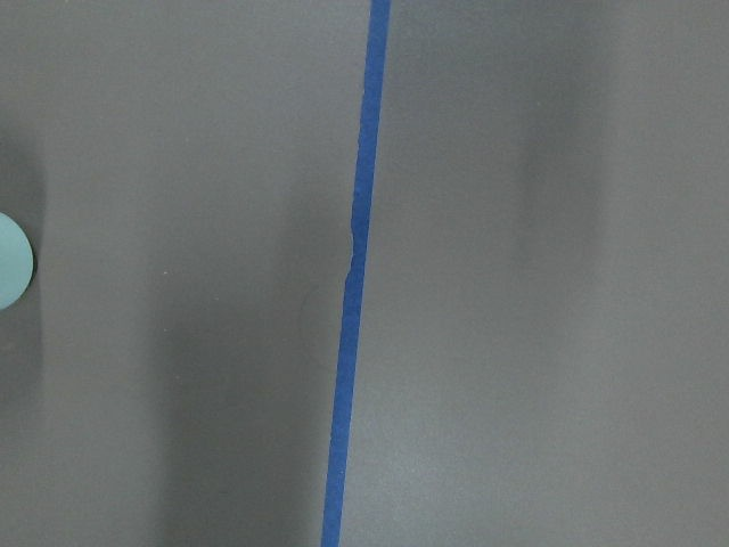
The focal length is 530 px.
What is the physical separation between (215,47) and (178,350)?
6.48 inches

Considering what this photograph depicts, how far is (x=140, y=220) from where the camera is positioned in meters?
0.287

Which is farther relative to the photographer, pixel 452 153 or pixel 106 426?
pixel 106 426

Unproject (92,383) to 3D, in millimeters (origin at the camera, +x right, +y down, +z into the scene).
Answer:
(-153, 63, 295)

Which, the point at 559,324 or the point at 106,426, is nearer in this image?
the point at 559,324

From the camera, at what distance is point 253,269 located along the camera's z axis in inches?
11.22

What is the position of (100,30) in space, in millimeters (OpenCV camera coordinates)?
(-142, -130, 281)

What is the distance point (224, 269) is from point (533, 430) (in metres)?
0.188

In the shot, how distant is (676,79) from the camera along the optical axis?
0.868 feet

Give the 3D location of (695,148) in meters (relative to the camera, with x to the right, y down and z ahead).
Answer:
(0.168, -0.063, 0.266)

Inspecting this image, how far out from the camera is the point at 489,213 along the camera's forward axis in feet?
0.902

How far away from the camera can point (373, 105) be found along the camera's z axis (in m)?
0.275

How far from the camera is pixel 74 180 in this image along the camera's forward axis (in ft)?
0.943

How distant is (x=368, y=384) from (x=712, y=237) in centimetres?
19.4

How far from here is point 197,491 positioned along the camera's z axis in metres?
0.296

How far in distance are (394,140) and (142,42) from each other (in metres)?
0.145

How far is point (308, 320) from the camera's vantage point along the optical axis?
0.935 feet

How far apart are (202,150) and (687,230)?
10.13 inches

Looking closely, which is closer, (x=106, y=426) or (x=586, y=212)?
(x=586, y=212)

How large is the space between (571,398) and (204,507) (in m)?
0.212

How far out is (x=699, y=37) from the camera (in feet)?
0.861
